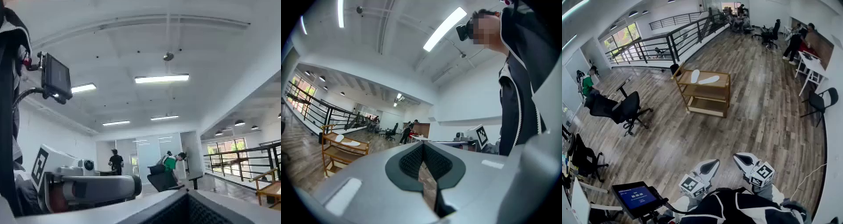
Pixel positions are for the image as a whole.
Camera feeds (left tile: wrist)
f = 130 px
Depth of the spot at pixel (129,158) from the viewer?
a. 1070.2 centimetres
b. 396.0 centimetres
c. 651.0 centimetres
c
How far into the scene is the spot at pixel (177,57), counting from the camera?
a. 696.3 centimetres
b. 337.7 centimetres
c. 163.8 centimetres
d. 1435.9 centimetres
b
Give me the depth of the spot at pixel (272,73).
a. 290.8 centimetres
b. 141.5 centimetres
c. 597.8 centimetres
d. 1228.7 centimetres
b
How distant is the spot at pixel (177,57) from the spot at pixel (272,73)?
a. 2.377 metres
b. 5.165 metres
a
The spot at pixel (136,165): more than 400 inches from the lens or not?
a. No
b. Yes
a
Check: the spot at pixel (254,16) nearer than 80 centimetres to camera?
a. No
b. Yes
a
